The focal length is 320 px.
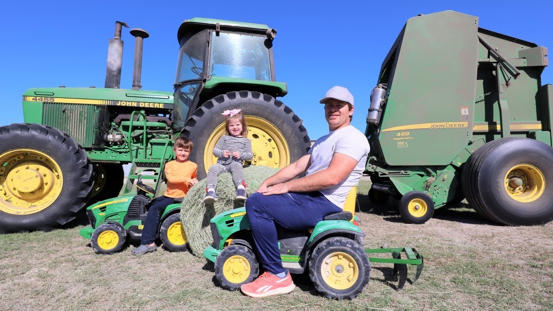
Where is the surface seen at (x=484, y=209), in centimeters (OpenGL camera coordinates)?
(280, -73, -437)

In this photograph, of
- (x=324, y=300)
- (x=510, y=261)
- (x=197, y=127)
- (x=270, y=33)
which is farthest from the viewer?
(x=270, y=33)

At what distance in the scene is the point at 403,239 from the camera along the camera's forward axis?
3650 mm

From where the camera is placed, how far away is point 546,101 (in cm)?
521

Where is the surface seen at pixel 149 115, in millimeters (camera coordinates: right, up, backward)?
(-2072, 644, -5273)

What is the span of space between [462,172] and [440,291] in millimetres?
3045

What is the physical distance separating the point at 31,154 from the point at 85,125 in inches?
37.3

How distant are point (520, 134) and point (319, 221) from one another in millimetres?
4884

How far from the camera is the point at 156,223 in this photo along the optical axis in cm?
324

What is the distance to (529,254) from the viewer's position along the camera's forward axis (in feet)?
9.96

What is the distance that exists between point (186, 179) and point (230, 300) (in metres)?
1.63

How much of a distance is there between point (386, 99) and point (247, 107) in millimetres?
2359

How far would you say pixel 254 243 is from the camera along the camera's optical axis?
2430 mm

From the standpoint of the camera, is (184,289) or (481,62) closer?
(184,289)

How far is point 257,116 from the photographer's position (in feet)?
13.3

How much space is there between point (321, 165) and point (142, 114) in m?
3.48

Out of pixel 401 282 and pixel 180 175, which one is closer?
pixel 401 282

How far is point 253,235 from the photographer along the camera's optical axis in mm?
2186

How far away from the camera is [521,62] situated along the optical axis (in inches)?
209

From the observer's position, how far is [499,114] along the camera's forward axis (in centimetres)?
516

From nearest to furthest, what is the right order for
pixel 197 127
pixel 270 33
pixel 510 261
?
pixel 510 261 → pixel 197 127 → pixel 270 33

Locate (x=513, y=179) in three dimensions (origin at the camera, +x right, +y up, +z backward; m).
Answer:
(3.28, -0.33, -4.47)
